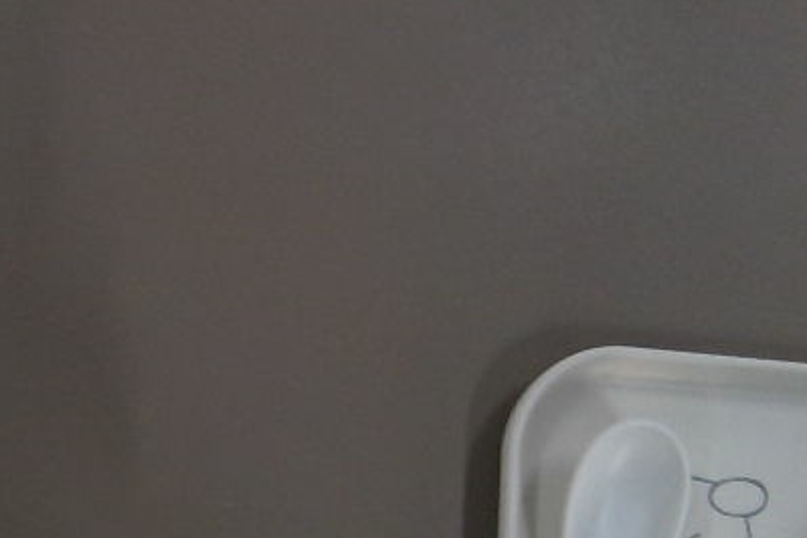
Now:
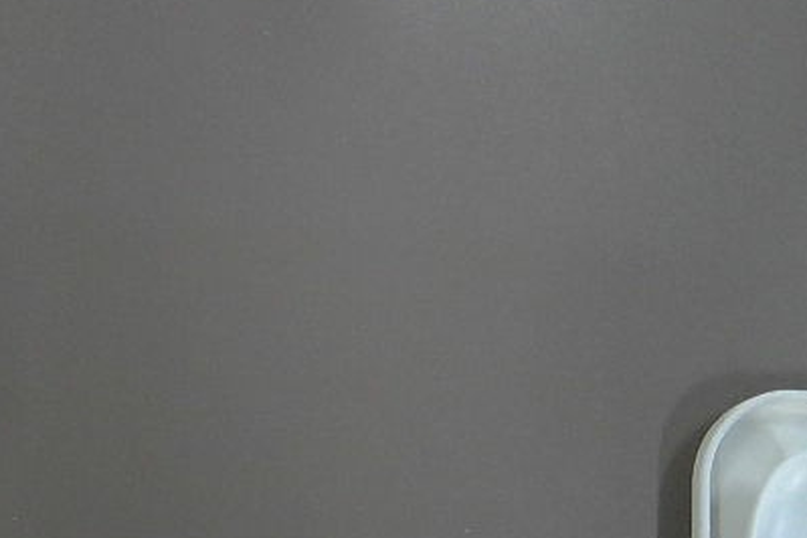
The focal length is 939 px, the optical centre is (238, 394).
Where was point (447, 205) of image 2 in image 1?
[218, 121]
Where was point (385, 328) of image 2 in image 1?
[136, 267]
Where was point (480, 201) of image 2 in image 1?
[257, 117]
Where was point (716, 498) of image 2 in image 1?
[534, 474]
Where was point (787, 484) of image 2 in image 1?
[609, 460]
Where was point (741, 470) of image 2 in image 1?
[563, 443]
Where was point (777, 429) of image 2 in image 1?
[611, 396]
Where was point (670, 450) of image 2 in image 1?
[481, 418]
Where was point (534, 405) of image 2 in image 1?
[317, 362]
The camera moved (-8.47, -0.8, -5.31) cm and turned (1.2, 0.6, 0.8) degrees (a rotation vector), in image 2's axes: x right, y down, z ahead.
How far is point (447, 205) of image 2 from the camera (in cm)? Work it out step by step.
Same point in image 1: (218, 121)
Lens distortion: small
Corrected for the turn = (218, 121) rotated by (-1.2, -0.6, -0.8) degrees = (205, 142)
Shift in x = 205 - 447 = -242 px
Pixels from centre = 205 - 238 = -33 px
Depth = (focal length · move right - pixels from centre · move ahead) / shift = (939 · (-8.47) - (-33) · (-5.31)) / (-242) = (-7953.33 - 175.23) / (-242) = -8128.56 / (-242) = 33.6 cm
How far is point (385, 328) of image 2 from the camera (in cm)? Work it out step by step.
Same point in image 1: (136, 267)
Lens distortion: small
Corrected for the turn = (136, 267) rotated by (-1.2, -0.6, -0.8) degrees = (125, 288)
Shift in x = 125 - 385 = -260 px
Pixels from centre = 125 - 238 = -113 px
Depth = (focal length · move right - pixels from centre · move ahead) / shift = (939 · (-8.47) - (-113) · (-5.31)) / (-260) = (-7953.33 - 600.03) / (-260) = -8553.36 / (-260) = 32.9 cm
